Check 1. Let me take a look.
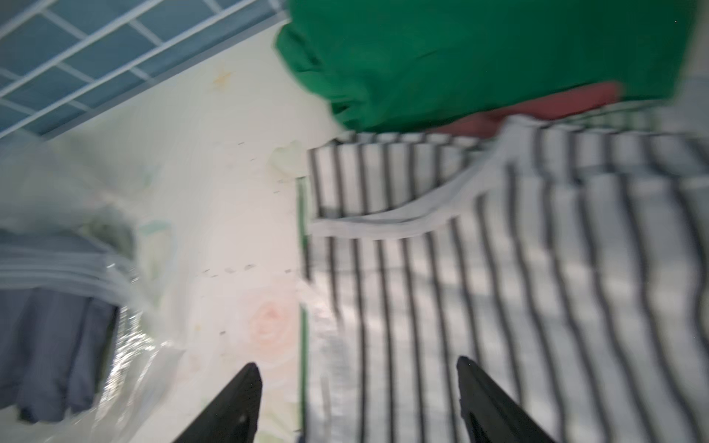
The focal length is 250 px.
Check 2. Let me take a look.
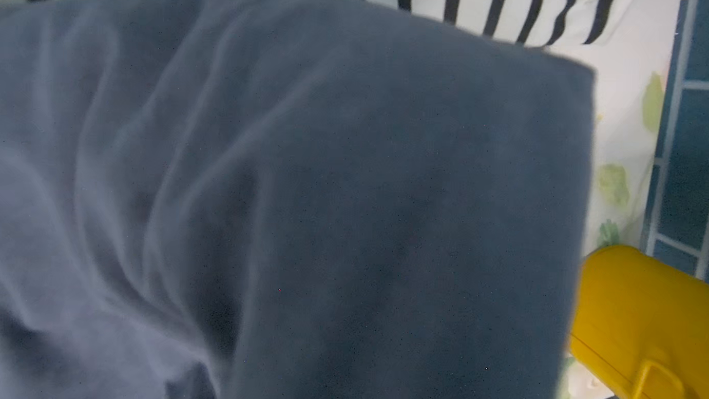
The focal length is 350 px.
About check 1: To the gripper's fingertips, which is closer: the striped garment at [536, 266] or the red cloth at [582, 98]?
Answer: striped garment
